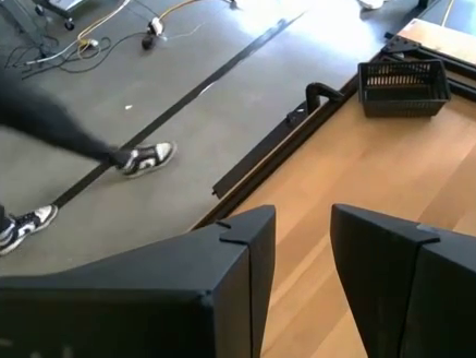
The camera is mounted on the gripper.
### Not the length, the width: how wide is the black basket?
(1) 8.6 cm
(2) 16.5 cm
(2)

